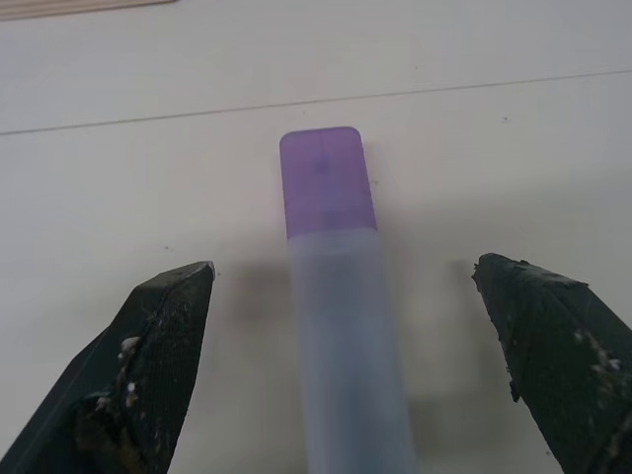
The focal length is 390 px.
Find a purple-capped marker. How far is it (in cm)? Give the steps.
Position in the image: (340, 297)
Edges: (295, 308), (389, 299)
Apparent size = √((389 - 295)² + (308 - 299)²) = 94 px
True size ≈ 2.7 cm
Depth = focal length · true size / apparent size = 390 · 2.7 / 94 = 11.2 cm
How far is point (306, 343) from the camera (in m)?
0.10
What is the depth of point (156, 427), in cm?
6.6
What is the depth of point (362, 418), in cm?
9.5
